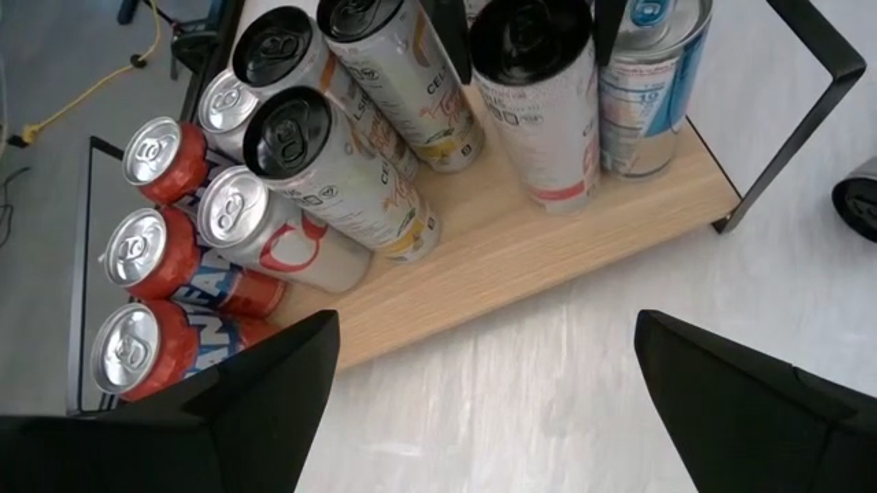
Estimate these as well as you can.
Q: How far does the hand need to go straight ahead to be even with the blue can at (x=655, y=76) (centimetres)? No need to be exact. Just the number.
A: 13
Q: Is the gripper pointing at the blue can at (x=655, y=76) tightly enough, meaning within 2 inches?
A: No.
